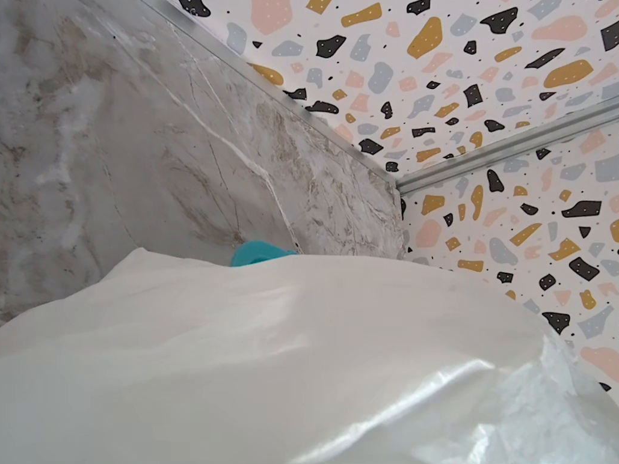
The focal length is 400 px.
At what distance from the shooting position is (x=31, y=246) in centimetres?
29.1

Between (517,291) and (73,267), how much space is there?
73.9 cm

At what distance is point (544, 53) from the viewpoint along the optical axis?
0.605 metres

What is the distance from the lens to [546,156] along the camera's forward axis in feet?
2.541

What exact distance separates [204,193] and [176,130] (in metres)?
0.064

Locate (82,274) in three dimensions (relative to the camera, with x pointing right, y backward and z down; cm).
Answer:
(-17.4, -31.2, 3.2)

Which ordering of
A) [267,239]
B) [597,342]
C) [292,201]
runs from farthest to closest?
[597,342] > [292,201] > [267,239]

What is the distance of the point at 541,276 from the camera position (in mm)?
743

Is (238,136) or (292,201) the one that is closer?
(238,136)

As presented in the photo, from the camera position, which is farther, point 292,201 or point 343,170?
point 343,170

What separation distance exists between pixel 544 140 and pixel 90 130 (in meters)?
0.750

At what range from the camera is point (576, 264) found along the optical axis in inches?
28.11

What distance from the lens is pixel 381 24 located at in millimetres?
542

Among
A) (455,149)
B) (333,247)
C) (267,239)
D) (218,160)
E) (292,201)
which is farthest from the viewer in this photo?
(455,149)

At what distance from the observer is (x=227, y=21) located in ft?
1.712

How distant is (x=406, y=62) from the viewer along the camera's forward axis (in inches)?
23.68

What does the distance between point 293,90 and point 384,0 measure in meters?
0.180

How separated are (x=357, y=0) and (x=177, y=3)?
207mm

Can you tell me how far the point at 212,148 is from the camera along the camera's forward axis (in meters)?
0.457

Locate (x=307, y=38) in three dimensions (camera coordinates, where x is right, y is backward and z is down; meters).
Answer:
(-0.002, -0.555, -0.229)

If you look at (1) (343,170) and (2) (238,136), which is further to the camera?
(1) (343,170)

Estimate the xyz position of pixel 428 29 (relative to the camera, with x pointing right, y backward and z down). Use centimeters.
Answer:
(15.3, -55.2, -24.0)

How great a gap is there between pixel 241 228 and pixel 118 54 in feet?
0.619
